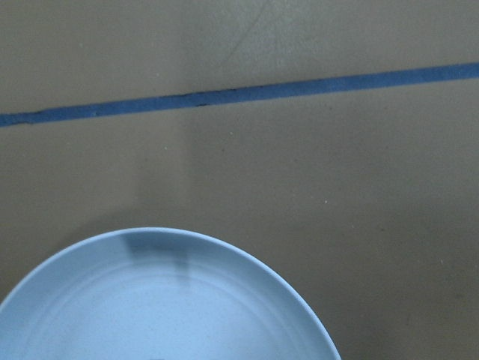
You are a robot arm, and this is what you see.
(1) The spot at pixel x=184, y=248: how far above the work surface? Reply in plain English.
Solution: Its height is 2.1 centimetres.
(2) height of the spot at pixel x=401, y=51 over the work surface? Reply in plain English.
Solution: Its height is 0.0 centimetres.
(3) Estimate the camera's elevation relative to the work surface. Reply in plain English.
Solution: It's 22.8 centimetres up.
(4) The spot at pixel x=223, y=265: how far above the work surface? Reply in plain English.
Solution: It's 1.6 centimetres up.
